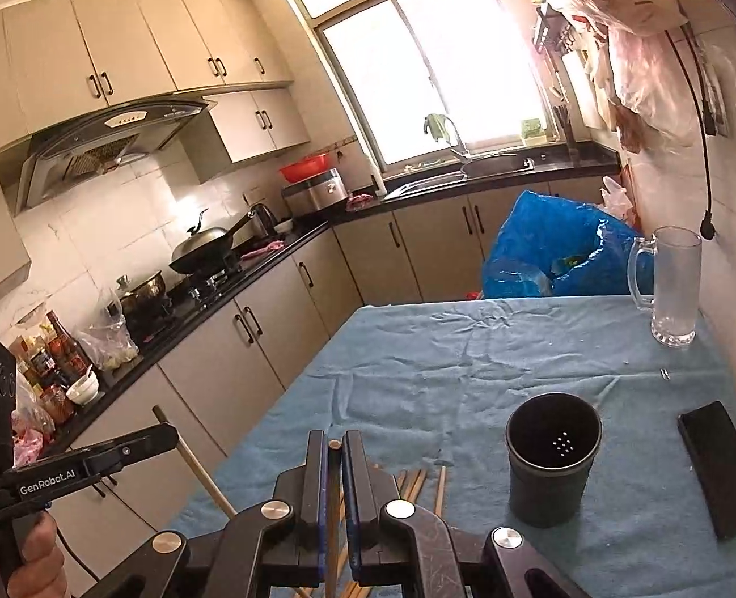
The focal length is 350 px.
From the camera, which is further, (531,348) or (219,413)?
(219,413)

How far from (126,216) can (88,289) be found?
407 millimetres

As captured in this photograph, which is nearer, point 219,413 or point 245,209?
point 219,413

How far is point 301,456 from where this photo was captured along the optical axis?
425 mm

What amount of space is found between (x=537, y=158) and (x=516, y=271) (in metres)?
1.124

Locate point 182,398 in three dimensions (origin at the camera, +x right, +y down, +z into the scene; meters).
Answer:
(-0.603, 0.314, 0.983)

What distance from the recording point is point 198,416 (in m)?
1.023

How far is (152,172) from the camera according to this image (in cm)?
147.5

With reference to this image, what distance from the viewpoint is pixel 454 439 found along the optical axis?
0.376 m

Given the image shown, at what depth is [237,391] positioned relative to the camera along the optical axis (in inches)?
46.78

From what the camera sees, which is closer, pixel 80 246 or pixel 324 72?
pixel 80 246

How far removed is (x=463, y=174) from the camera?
64.87 inches

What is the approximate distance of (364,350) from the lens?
622 millimetres

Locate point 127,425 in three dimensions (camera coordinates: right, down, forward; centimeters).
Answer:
(-70.8, 35.6, 80.0)

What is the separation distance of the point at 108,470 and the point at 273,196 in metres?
2.269

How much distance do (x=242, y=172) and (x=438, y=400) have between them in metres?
2.021

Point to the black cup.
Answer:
(553, 459)

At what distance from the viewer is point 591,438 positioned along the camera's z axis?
0.728 feet
